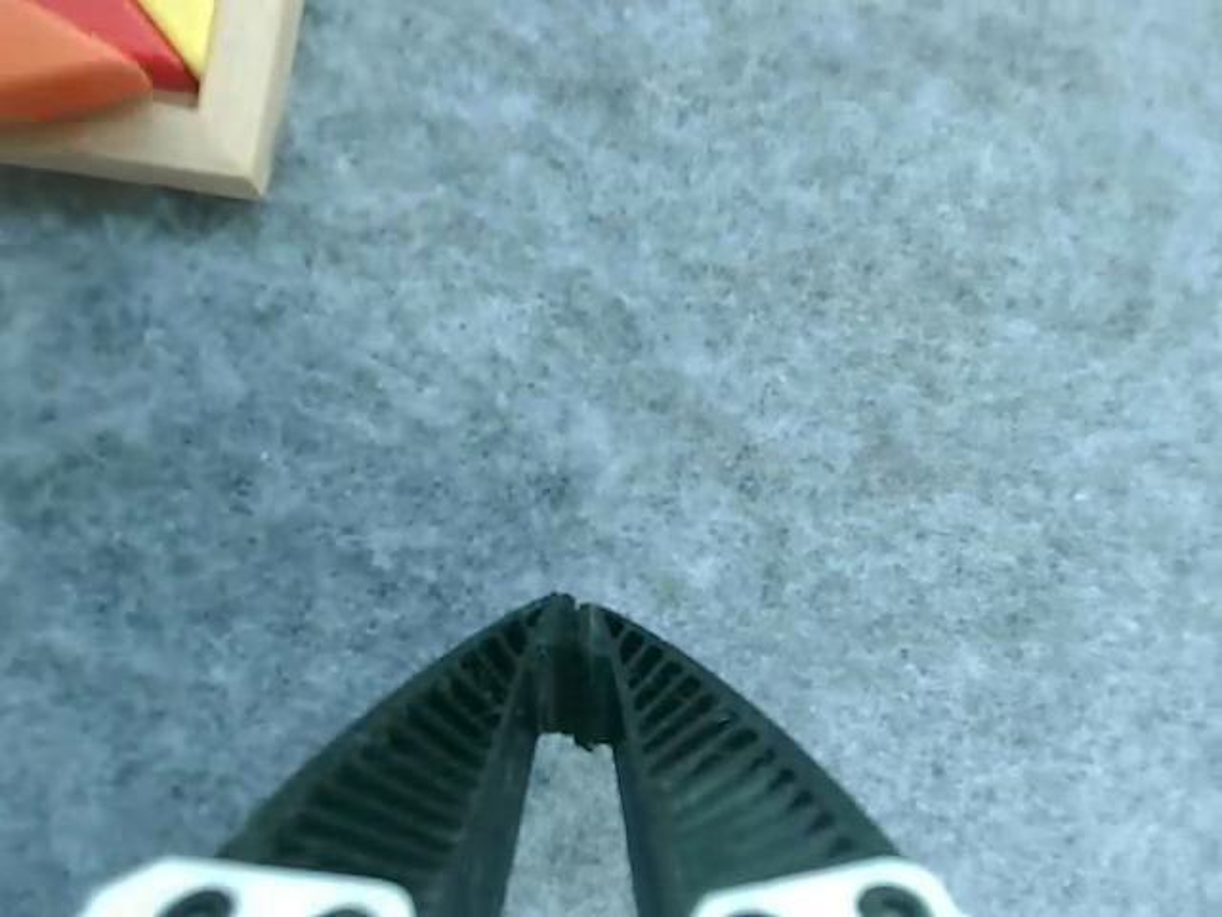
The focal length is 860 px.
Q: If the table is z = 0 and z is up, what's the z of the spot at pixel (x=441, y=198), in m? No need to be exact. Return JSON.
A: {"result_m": 0.00}
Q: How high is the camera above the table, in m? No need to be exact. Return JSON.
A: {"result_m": 0.14}
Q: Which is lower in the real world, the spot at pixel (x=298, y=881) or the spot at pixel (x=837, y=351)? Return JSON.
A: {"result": "spot at pixel (x=837, y=351)"}
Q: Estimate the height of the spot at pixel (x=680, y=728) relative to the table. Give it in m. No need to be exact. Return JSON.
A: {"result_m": 0.04}
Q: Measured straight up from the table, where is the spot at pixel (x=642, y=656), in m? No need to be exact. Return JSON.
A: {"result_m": 0.02}
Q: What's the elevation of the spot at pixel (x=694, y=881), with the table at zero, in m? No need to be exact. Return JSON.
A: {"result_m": 0.06}
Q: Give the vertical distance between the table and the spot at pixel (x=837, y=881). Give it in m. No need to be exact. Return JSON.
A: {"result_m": 0.06}
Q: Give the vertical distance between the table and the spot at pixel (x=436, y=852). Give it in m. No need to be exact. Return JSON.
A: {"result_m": 0.05}
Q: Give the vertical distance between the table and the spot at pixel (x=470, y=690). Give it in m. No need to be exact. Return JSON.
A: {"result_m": 0.03}
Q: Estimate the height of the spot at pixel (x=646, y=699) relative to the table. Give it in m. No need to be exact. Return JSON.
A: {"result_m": 0.03}
